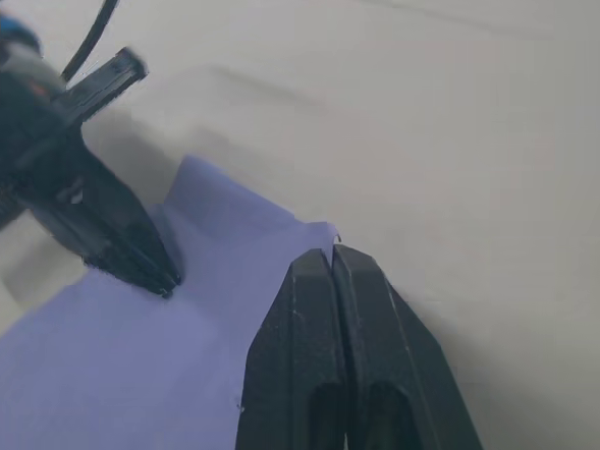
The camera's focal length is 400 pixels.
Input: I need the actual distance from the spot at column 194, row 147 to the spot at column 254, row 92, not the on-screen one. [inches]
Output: 1.9 in
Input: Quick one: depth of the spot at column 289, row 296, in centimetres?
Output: 7.4 cm
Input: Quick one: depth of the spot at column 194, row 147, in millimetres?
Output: 189 mm
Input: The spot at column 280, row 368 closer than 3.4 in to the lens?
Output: yes
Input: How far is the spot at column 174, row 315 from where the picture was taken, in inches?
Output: 5.5 in
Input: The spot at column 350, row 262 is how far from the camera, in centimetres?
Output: 8.1 cm
